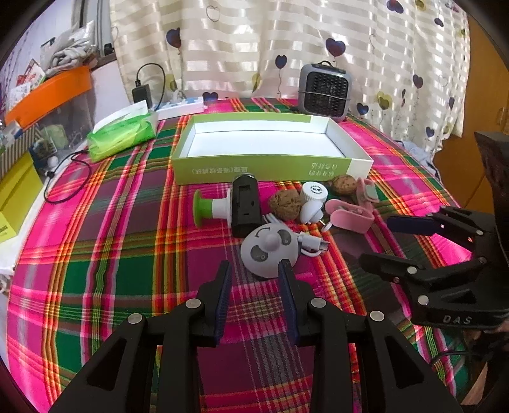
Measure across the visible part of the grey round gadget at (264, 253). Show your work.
Real size ≈ 4.5 cm
Edge pixels: (246, 267), (294, 232)
Apparent size = √((294 - 246)² + (267 - 232)²) = 59 px
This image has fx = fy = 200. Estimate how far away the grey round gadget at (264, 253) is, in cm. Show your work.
Distance = focal length · real size / apparent size = 200 · 4.5 / 59 = 15.3 cm
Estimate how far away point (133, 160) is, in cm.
25.4
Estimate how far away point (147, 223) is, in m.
0.173
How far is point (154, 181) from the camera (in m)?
0.217
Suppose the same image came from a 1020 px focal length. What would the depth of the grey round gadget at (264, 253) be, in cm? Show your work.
Distance = focal length · real size / apparent size = 1020 · 4.5 / 59 = 77.8 cm
